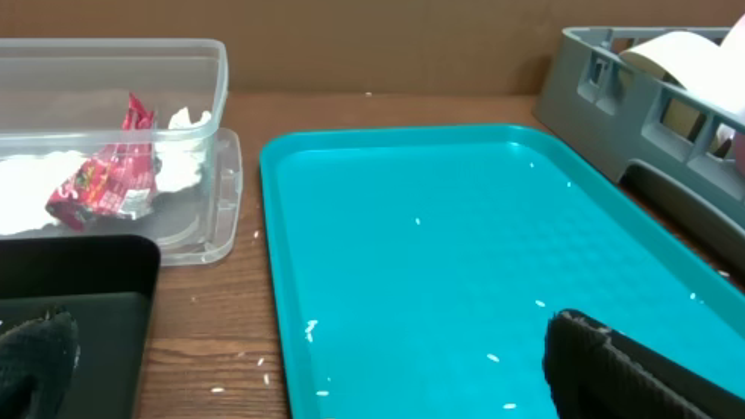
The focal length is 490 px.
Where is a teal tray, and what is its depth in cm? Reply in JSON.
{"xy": [451, 229], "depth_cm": 39.0}
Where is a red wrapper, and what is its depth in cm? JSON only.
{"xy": [110, 190], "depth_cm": 33.0}
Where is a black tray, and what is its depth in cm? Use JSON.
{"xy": [84, 274], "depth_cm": 31.1}
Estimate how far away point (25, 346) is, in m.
0.08
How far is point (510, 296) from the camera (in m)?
0.33
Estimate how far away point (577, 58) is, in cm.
51.7
